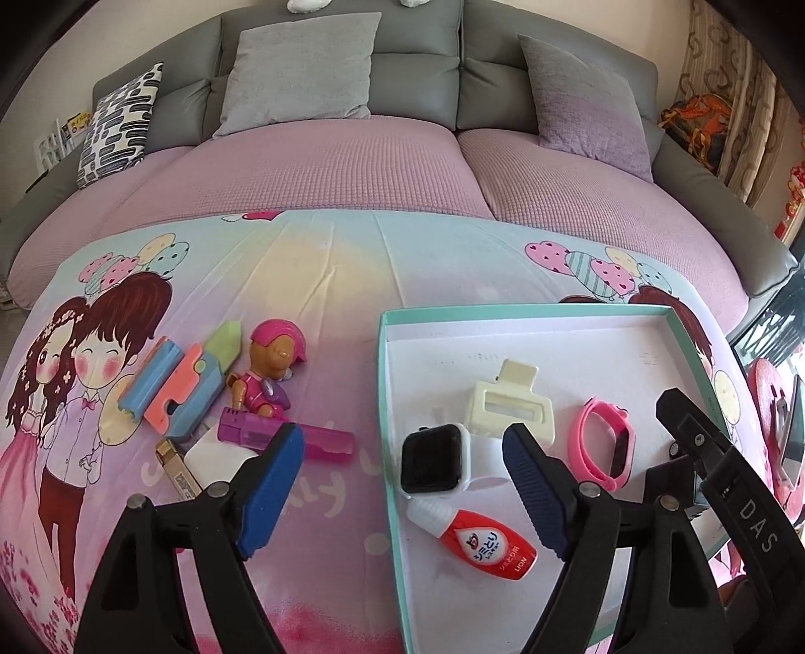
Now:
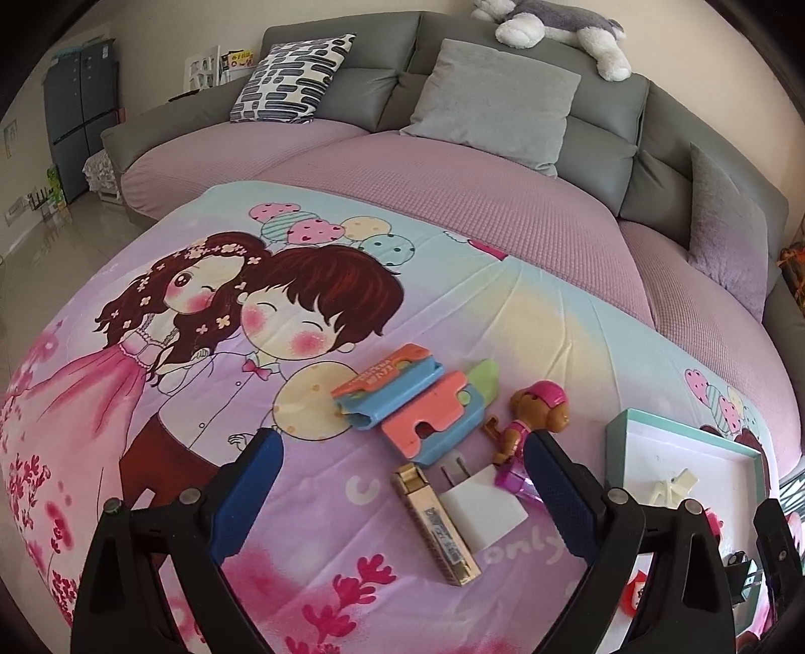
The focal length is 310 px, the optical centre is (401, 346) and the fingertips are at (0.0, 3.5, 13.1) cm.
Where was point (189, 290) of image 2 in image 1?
[47, 363]
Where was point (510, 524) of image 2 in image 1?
[233, 471]
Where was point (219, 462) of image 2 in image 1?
[79, 483]
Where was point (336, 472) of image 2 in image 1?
[134, 464]
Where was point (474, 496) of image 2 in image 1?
[204, 454]
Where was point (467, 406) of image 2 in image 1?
[202, 373]
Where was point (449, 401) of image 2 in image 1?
[186, 374]
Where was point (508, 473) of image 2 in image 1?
[223, 425]
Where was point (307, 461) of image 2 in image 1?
[118, 461]
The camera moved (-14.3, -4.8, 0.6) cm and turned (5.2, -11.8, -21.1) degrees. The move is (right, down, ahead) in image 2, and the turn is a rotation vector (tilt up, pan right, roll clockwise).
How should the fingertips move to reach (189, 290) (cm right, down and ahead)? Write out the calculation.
In image 1: (47, 363)
Lens distortion: too large to triangulate
Estimated depth: about 24.8 cm
Right of the camera: about -20.8 cm
Down from the camera: about -5.5 cm
Offset = (right, down, depth) - fingertips = (-20.8, -5.5, 24.8) - (0.0, 3.5, 13.1) = (-20.8, -9.0, 11.7) cm
Would the fingertips close on that exact spot? no
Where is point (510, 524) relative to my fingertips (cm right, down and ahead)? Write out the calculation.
In image 1: (233, 471)
Lens distortion: too large to triangulate
Estimated depth: about 15.0 cm
Right of the camera: about 6.4 cm
Down from the camera: about 10.3 cm
Offset = (right, down, depth) - fingertips = (6.4, 10.3, 15.0) - (0.0, 3.5, 13.1) = (6.4, 6.8, 1.9) cm
Would the fingertips close on that exact spot? no
